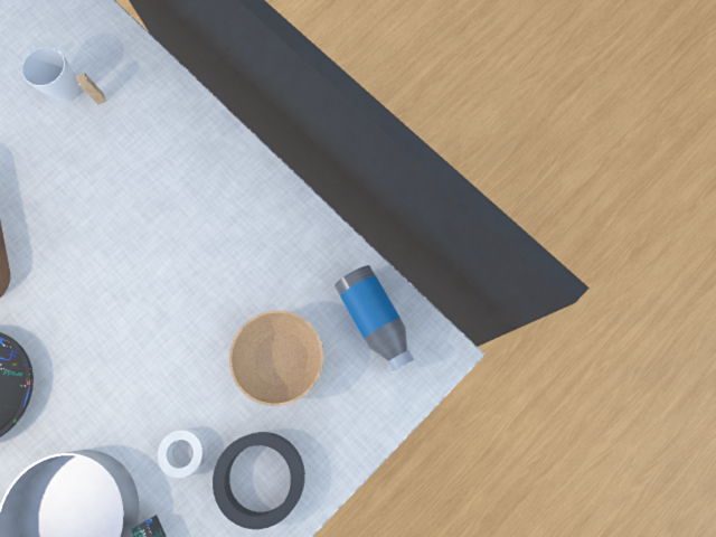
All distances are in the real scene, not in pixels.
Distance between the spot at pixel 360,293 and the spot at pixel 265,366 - 0.150 m
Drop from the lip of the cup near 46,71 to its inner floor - 0.049 m
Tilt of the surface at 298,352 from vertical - 90 deg
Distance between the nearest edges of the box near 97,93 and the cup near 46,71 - 0.014 m
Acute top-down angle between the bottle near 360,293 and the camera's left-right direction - 61 deg
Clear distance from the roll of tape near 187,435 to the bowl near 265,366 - 0.077 m
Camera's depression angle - 77 deg
